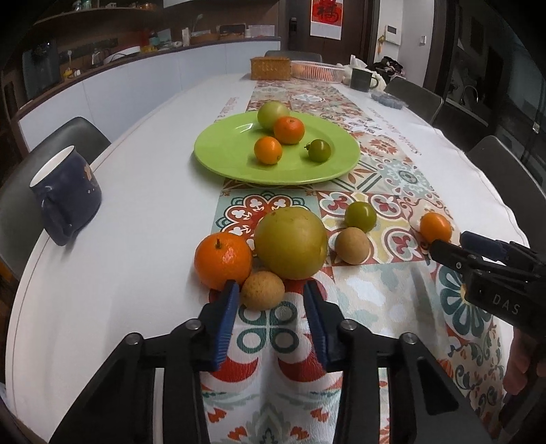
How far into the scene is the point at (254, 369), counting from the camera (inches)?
I'd say 4.4in.
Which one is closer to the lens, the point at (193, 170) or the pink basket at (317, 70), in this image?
Pretty sure it's the point at (193, 170).
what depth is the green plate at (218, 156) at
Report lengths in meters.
I'd estimate 0.238m.
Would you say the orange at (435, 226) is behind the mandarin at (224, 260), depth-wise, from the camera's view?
Yes
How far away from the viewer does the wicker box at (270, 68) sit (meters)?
0.637m or so.
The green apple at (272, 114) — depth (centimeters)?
26.7cm from the camera.
